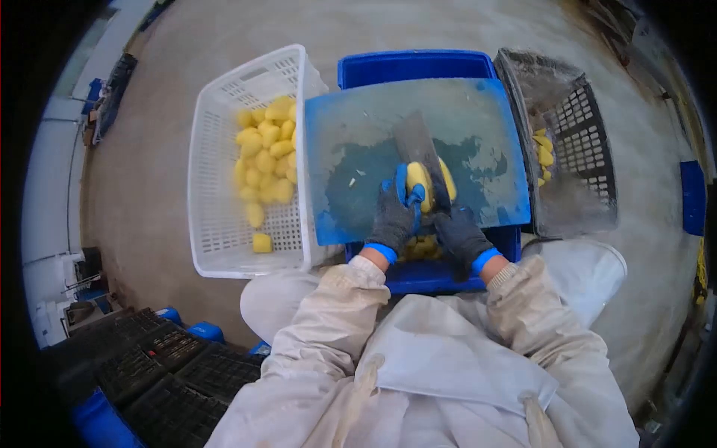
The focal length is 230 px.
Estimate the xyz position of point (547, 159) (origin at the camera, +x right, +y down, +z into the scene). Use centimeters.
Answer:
(64.4, -28.4, 64.0)

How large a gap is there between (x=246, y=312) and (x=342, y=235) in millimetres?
252

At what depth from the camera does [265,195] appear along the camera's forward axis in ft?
2.57

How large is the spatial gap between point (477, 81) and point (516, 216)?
1.055 feet

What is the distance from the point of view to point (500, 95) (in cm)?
39.9

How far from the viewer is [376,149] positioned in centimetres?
44.8

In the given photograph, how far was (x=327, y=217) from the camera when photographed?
1.540ft

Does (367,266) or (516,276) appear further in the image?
(367,266)

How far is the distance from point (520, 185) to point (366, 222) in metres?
0.34

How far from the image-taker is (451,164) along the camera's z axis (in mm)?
428

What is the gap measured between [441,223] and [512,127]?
305mm

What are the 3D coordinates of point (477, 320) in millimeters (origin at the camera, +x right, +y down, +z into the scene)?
(197, 159, 383)

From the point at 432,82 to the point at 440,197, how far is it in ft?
0.89

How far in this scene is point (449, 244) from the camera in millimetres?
339

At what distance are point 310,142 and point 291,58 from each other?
30.4cm

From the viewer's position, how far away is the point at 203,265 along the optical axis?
55.4 centimetres

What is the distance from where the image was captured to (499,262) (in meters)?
0.30

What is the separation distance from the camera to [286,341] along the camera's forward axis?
10.44 inches

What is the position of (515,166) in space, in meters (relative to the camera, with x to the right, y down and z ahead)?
(0.304, -0.150, 0.411)
